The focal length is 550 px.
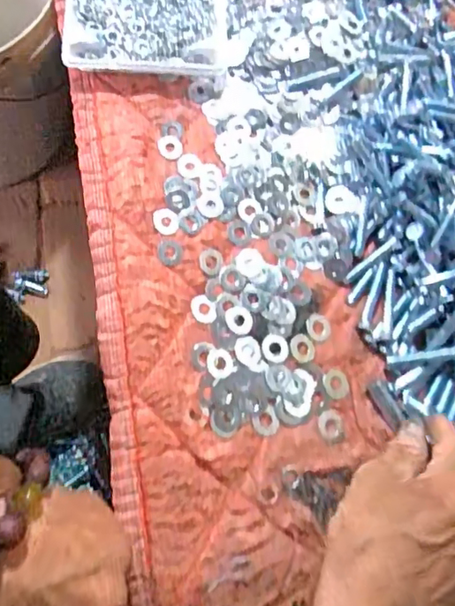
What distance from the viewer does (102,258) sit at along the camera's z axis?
45.6cm

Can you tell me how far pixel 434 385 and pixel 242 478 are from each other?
0.547ft

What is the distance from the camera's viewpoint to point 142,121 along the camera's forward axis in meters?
0.474

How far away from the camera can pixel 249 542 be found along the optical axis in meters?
0.441

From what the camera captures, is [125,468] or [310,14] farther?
[310,14]

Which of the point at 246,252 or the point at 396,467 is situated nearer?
the point at 396,467

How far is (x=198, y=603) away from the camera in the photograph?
1.417 feet

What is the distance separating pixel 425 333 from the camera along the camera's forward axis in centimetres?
49.1

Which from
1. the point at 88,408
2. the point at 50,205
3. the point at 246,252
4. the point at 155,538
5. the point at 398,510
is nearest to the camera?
the point at 398,510

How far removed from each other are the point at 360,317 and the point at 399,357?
4.1cm

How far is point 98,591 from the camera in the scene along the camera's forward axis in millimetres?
359

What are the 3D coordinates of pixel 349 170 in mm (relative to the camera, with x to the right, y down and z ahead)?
(108, -122, 492)

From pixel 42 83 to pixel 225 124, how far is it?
0.301 meters

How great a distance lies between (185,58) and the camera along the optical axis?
477 mm

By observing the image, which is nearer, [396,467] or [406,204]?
[396,467]

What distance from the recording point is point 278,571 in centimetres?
44.2

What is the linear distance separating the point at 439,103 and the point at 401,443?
10.95 inches

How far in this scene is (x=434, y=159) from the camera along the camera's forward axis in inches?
17.94

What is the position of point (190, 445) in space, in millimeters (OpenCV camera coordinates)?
(-30, 96, 439)

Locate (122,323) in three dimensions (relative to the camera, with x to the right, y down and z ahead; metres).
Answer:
(-0.084, 0.012, 0.447)

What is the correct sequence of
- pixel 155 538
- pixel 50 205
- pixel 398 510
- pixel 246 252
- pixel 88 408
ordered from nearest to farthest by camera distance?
pixel 398 510 → pixel 155 538 → pixel 246 252 → pixel 88 408 → pixel 50 205

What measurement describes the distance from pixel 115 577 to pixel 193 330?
0.551 feet

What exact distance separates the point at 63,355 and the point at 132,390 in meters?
0.466
